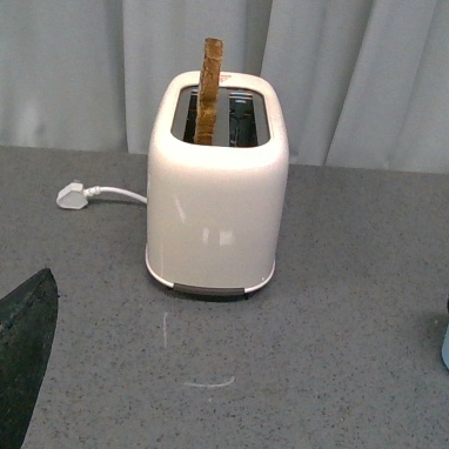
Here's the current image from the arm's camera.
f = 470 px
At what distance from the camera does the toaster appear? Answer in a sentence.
Seen from the camera, the toaster lies at a depth of 16.0 inches.
